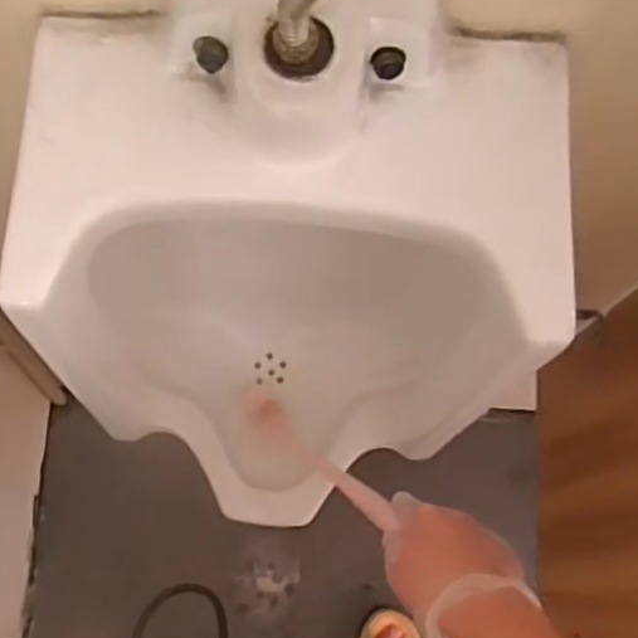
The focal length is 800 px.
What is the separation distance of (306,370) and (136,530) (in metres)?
0.64

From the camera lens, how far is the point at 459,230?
49.6 cm

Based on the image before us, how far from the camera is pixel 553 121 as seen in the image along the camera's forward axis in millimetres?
514

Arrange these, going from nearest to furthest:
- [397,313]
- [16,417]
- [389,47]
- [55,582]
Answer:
[389,47] < [397,313] < [16,417] < [55,582]

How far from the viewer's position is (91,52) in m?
0.51

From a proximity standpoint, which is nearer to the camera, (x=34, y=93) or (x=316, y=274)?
(x=34, y=93)

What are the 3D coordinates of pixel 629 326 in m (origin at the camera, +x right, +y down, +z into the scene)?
(0.335, 0.012, 0.912)

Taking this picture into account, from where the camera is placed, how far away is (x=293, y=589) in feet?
4.38

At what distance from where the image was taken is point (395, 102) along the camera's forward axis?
1.677 feet

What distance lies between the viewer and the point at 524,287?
0.48m

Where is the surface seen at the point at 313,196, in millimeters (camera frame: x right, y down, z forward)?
(-4, -72, 493)

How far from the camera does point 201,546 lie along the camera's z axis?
1372 mm

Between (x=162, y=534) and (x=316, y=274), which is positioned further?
(x=162, y=534)

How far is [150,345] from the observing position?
76.6 centimetres

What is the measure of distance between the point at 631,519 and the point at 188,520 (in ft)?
2.61

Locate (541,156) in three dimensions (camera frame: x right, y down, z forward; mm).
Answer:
(131, -95, 507)

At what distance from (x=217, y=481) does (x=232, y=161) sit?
408mm

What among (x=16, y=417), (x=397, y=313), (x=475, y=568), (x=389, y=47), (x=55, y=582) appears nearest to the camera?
(x=389, y=47)

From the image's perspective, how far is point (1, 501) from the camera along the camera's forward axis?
3.759 feet

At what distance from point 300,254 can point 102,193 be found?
1.354 feet

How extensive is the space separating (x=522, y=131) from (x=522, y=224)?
0.06m

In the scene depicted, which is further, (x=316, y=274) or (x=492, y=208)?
(x=316, y=274)

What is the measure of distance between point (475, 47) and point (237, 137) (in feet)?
0.53
